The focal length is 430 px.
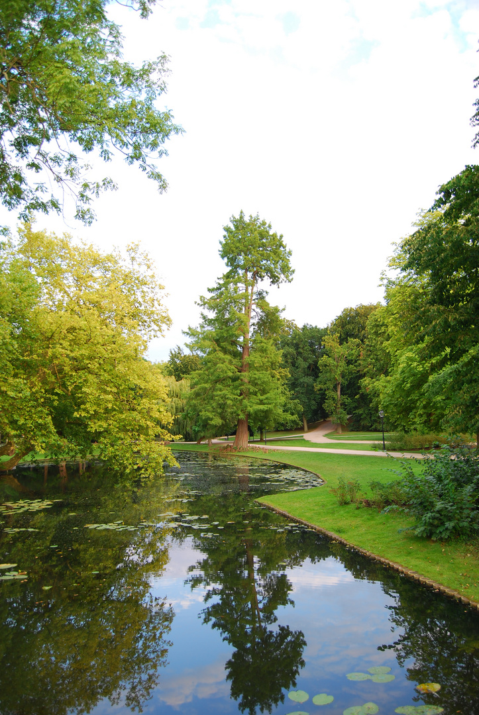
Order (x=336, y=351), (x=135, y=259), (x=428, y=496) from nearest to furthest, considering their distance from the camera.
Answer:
(x=428, y=496)
(x=135, y=259)
(x=336, y=351)

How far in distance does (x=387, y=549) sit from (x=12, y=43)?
1066 cm

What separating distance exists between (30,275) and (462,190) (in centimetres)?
1064

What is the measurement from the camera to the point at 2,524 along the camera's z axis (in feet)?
37.2

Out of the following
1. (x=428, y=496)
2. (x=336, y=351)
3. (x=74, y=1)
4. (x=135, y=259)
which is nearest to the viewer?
(x=74, y=1)

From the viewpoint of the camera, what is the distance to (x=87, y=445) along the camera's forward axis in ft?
45.6

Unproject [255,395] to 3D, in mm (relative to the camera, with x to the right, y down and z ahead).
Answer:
(1186, 2842, 32031)

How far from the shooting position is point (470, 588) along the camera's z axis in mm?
6062

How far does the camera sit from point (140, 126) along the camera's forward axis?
780 cm

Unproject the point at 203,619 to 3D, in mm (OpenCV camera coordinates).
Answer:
(-472, 3457, 5664)

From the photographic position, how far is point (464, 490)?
7.59 meters

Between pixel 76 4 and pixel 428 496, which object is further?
pixel 428 496

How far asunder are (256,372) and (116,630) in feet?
87.7

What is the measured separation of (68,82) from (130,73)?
2.00 metres

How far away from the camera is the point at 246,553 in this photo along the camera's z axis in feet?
26.7

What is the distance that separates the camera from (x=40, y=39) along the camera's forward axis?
6.71 metres

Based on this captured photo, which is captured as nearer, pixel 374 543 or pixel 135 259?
pixel 374 543

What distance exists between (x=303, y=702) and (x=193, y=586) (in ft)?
10.5

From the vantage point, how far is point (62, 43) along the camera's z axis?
6301 mm

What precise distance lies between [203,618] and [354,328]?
55006 mm

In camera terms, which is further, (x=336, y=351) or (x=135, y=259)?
(x=336, y=351)

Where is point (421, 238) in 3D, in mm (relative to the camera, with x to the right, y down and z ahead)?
(2634, -1726, 6230)

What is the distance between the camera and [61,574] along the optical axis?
24.0 ft
